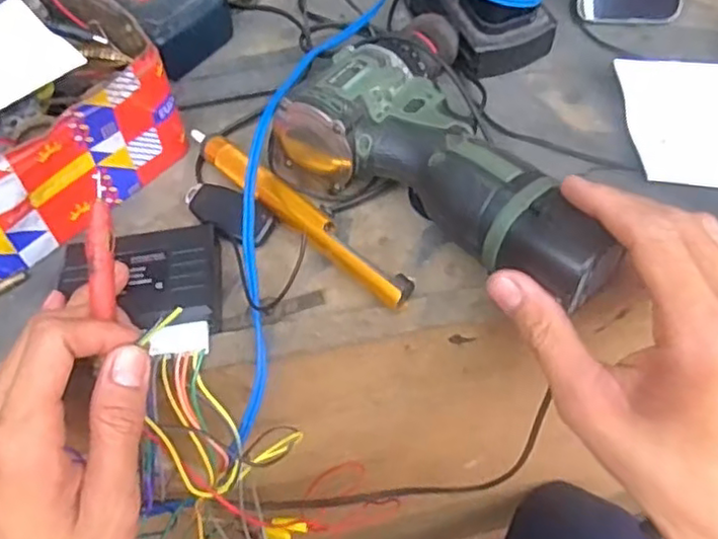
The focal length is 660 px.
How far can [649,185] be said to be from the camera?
39.5cm

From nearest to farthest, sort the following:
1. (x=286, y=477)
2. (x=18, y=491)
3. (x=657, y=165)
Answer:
(x=18, y=491)
(x=657, y=165)
(x=286, y=477)

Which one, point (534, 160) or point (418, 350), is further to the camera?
point (534, 160)

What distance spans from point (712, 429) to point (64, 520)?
257 millimetres

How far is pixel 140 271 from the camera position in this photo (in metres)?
0.349

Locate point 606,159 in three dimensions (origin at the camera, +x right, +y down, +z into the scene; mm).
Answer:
(150, -68, 416)

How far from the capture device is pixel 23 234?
363mm

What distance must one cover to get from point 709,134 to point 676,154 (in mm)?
31

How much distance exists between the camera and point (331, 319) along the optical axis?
0.354 metres

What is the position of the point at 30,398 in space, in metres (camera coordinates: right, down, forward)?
(-0.134, 0.052, 0.263)

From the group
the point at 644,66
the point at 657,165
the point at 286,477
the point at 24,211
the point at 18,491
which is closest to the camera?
the point at 18,491

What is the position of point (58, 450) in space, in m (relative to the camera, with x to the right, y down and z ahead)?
(-0.123, 0.073, 0.266)

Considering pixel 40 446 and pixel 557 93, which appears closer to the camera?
pixel 40 446

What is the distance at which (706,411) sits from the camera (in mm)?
268

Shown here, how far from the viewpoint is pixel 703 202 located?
15.39 inches

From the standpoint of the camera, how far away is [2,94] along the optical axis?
1.156 ft

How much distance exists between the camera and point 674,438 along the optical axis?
0.276 meters

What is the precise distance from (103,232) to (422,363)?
19.0 centimetres

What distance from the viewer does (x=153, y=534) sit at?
0.443 metres

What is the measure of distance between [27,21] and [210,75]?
127 millimetres

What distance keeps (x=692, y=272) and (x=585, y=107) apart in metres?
0.204

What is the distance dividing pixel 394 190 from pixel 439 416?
163 millimetres
